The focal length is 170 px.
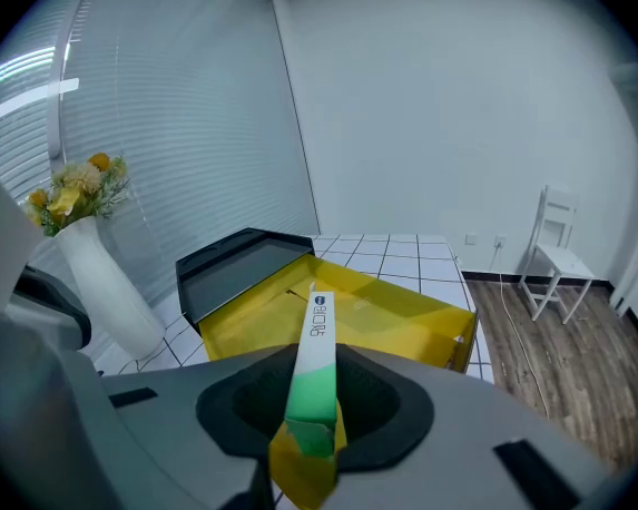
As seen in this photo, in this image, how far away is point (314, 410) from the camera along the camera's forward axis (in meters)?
0.062

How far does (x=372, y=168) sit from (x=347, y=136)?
0.256 meters

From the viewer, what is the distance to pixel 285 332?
200 millimetres

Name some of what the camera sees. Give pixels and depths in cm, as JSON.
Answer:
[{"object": "bandage box", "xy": [319, 358], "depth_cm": 9.3}]

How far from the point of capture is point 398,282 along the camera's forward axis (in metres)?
0.256

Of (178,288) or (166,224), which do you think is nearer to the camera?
(178,288)

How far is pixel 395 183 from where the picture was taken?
1.019 meters

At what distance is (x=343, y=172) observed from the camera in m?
1.040

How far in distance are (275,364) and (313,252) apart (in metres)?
0.212

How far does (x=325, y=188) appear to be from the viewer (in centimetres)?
110.7

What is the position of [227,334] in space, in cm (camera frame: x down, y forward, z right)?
(10.8, 19.9, -12.5)

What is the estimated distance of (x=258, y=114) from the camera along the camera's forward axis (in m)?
0.623

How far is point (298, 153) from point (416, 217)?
0.906 meters

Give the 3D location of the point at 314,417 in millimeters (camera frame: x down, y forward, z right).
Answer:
(76, 59, -2)

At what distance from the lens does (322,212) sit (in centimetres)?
119.2

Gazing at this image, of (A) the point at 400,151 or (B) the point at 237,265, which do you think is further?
(A) the point at 400,151

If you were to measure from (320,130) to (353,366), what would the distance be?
1.203 m

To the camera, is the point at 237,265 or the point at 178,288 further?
the point at 237,265
